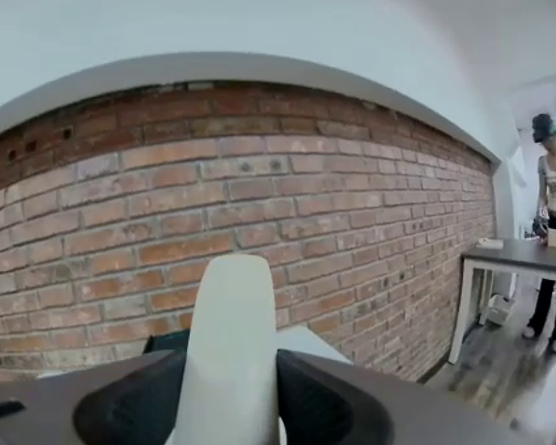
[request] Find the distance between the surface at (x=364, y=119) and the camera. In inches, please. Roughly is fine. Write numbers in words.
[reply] twenty-nine inches
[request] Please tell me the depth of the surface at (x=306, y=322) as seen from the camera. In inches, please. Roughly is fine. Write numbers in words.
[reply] twenty-two inches
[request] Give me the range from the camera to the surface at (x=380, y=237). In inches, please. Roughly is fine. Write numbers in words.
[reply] twenty-eight inches
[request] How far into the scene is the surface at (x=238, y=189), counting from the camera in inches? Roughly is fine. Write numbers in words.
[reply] twenty inches
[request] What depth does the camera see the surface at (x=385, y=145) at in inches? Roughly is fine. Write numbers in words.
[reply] thirty inches
